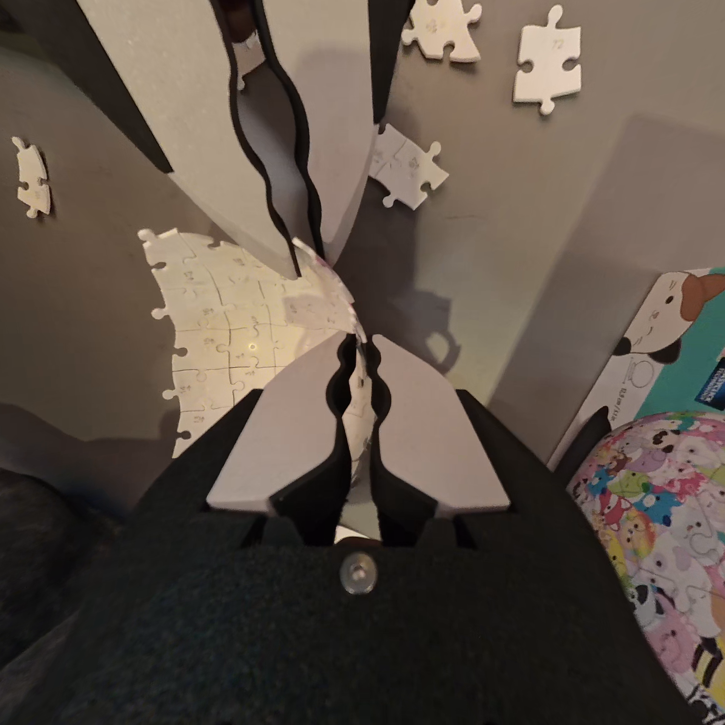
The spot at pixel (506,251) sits 16.3 centimetres from the camera.
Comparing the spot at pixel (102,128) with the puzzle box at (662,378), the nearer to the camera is the puzzle box at (662,378).
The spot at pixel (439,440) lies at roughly 7.8 centimetres from the camera.
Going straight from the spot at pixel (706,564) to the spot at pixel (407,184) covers 18.6 centimetres.
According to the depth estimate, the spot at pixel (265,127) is 17.1 centimetres from the camera.
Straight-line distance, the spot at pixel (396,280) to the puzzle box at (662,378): 12.9 centimetres.
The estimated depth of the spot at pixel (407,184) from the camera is 16.1 centimetres.
